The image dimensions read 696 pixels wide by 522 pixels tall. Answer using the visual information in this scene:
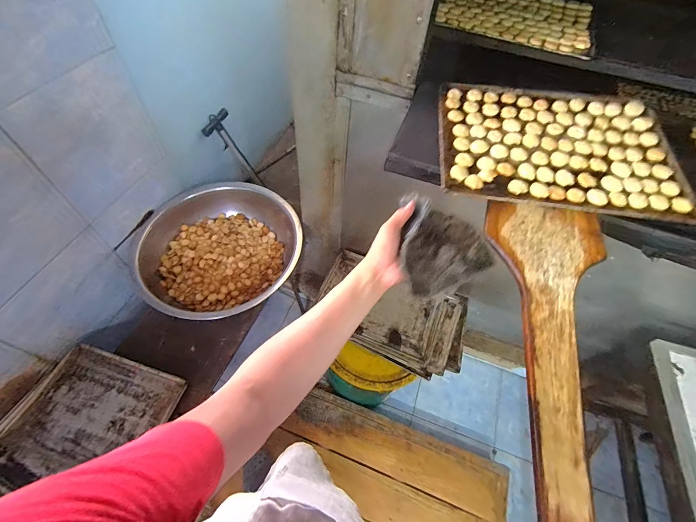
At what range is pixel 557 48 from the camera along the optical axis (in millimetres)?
788

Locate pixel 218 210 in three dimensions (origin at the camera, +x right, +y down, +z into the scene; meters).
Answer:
(-0.601, -0.234, 1.502)

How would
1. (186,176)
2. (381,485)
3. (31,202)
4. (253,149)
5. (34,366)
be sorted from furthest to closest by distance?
(253,149)
(186,176)
(381,485)
(34,366)
(31,202)

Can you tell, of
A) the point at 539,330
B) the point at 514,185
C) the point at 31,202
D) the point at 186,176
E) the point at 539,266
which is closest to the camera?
the point at 539,330

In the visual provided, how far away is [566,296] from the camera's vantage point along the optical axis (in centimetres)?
50.0

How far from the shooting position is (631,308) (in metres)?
1.161

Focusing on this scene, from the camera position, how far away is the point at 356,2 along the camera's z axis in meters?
0.689

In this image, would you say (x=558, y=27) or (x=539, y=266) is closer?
(x=539, y=266)

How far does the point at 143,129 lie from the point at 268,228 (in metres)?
0.603

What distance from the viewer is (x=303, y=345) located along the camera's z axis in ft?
1.442

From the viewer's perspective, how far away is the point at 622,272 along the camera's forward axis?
3.729 feet

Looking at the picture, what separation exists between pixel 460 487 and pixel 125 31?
2.027 metres

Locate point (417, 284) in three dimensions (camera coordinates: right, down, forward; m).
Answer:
(0.112, 0.037, 0.518)

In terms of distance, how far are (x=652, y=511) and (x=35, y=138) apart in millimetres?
2438

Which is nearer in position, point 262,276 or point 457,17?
point 457,17

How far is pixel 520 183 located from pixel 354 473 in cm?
126.4

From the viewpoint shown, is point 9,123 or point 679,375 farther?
point 679,375

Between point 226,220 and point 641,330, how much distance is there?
171.0 centimetres

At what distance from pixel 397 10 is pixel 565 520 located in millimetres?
894

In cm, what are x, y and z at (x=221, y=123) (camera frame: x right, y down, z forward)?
(-61.9, -67.0, 157.7)

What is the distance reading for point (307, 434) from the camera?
1366 millimetres

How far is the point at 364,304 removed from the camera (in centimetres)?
49.1

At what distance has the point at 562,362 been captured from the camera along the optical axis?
0.452m
